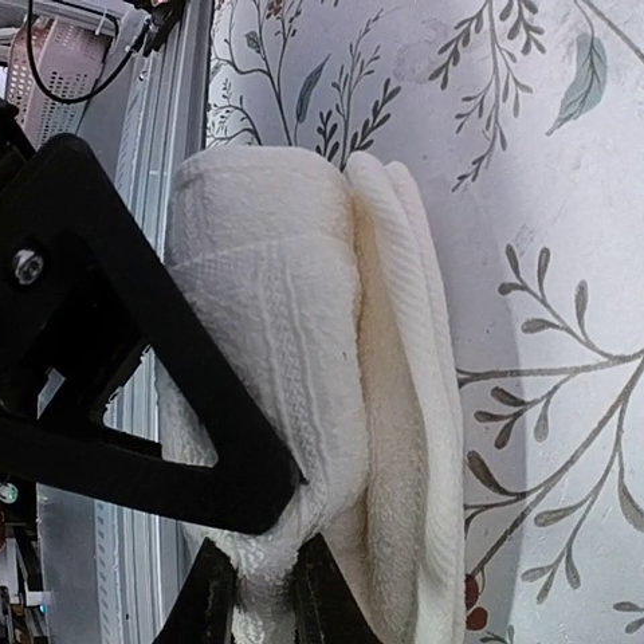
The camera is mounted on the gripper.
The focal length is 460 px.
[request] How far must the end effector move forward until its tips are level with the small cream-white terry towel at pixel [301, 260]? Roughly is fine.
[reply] Measured along the approach axis, the fingertips are short of the small cream-white terry towel at pixel [301, 260] by 0.02 m.
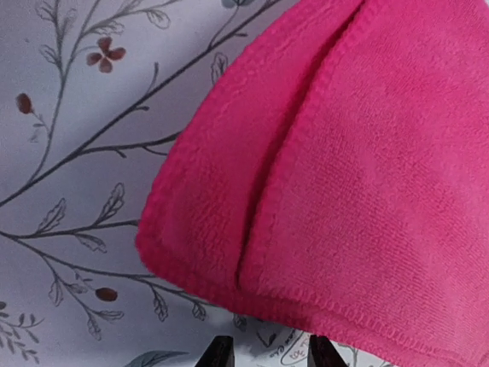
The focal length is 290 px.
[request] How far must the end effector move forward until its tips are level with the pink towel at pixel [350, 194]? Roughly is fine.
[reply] Measured along the approach axis, the fingertips are short of the pink towel at pixel [350, 194] by 0.02 m.
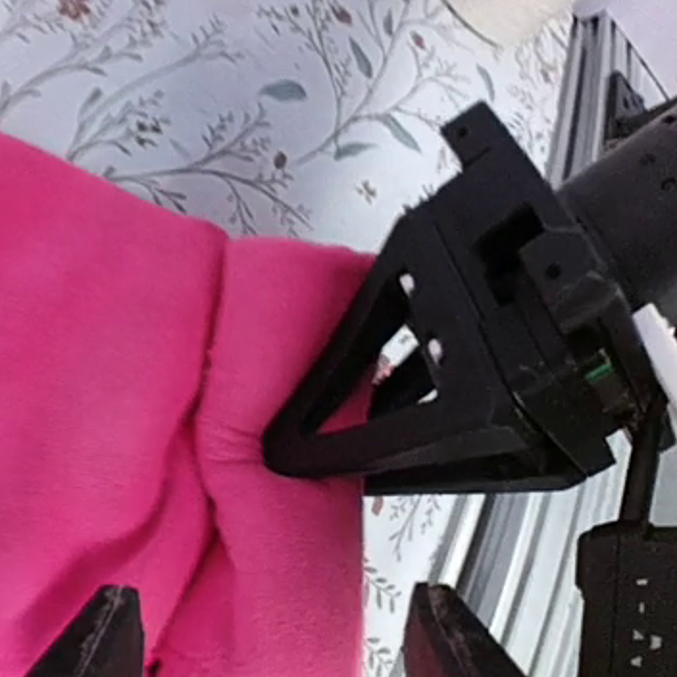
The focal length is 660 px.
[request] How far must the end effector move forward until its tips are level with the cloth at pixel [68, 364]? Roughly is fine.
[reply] Measured along the approach axis, the fingertips are short of the cloth at pixel [68, 364] by 0.08 m.
